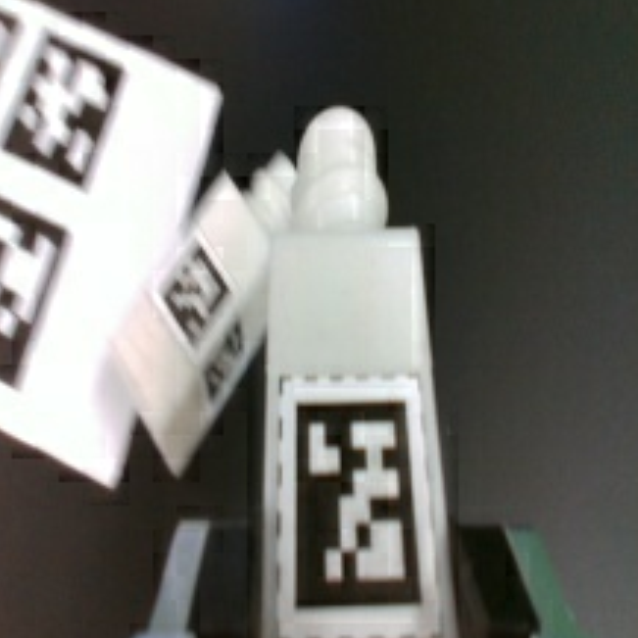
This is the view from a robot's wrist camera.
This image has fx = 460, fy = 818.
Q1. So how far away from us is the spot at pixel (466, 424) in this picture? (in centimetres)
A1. Around 21.7cm.

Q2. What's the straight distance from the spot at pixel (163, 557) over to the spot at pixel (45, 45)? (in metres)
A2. Around 0.179m.

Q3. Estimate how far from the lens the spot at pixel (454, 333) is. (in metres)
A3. Around 0.230m.

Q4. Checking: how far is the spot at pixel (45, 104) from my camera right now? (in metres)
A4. Around 0.248m.

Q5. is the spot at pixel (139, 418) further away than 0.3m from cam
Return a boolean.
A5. False

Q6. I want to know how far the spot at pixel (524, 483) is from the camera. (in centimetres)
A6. Around 21.2cm.

